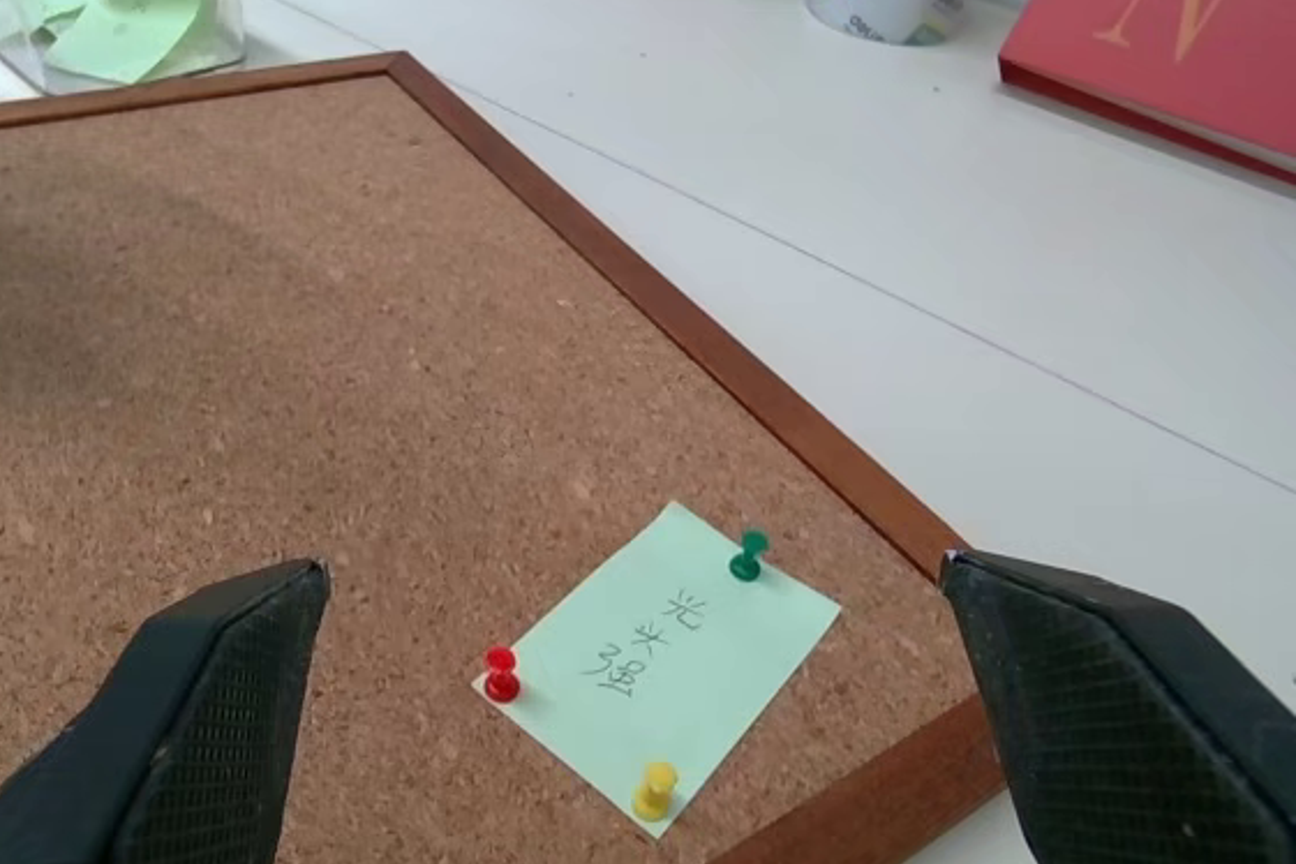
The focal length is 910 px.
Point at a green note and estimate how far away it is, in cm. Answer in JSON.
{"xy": [661, 659], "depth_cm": 20.8}
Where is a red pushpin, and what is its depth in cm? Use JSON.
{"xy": [502, 687], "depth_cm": 19.6}
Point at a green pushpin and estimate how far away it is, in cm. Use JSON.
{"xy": [754, 544], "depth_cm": 22.2}
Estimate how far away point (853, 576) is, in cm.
23.3
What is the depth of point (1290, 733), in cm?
6.4
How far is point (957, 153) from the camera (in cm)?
43.8
